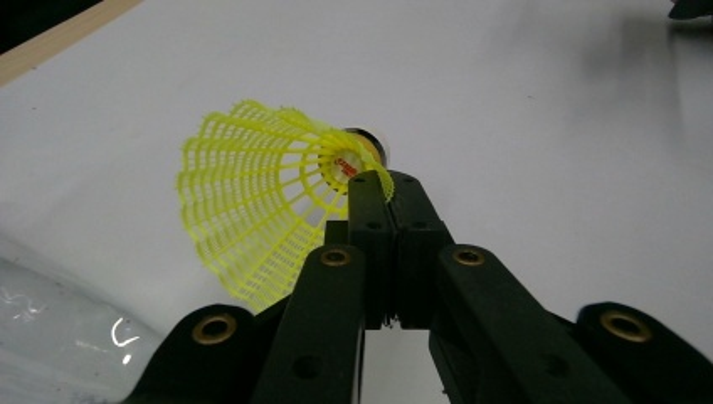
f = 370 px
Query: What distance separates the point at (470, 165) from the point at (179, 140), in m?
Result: ~0.187m
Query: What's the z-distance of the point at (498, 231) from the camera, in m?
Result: ~0.192m
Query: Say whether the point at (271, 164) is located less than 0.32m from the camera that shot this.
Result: yes
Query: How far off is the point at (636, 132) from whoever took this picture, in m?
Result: ~0.236m
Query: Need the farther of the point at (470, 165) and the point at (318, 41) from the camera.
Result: the point at (318, 41)
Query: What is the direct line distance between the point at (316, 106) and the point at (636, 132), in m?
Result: ~0.212m
